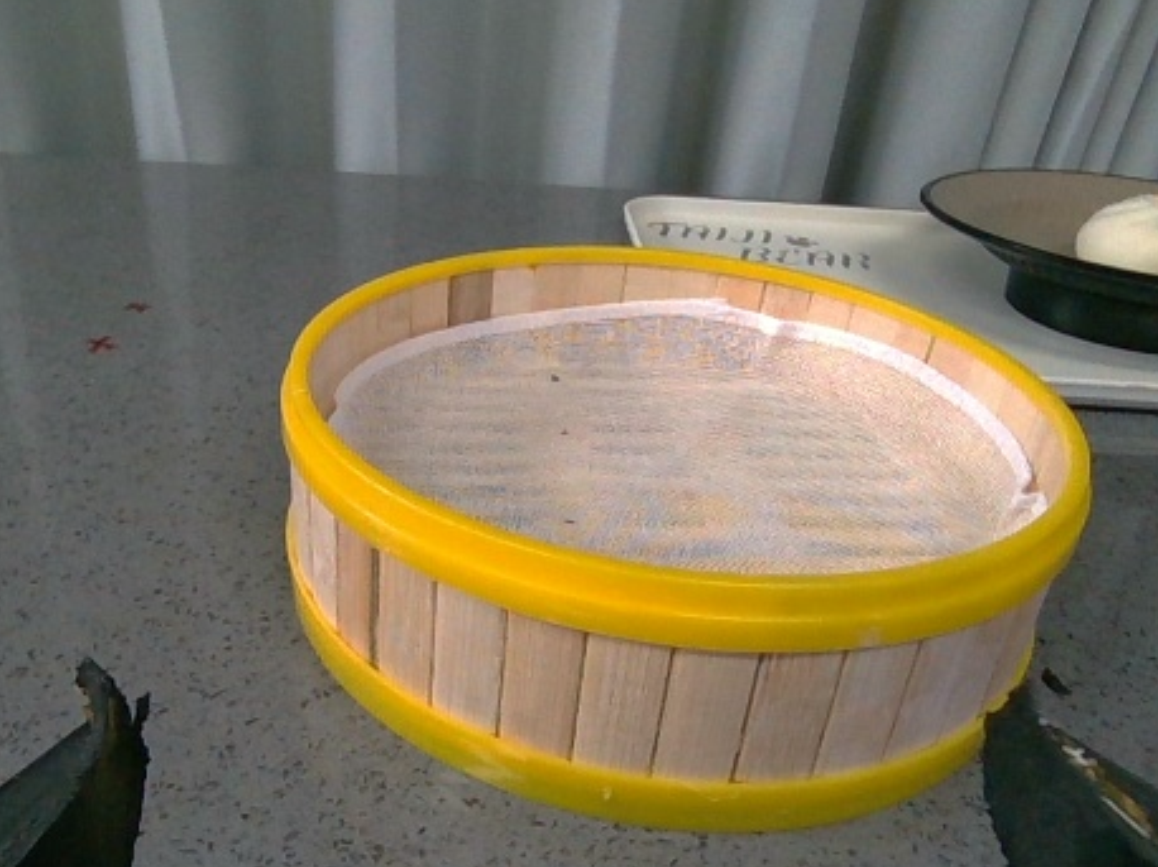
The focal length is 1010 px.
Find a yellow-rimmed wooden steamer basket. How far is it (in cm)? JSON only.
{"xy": [603, 686], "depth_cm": 21.2}
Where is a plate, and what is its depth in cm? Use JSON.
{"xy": [1025, 213], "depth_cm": 54.6}
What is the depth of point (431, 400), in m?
0.338
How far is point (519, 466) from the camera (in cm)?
31.0
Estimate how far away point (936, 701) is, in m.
0.224
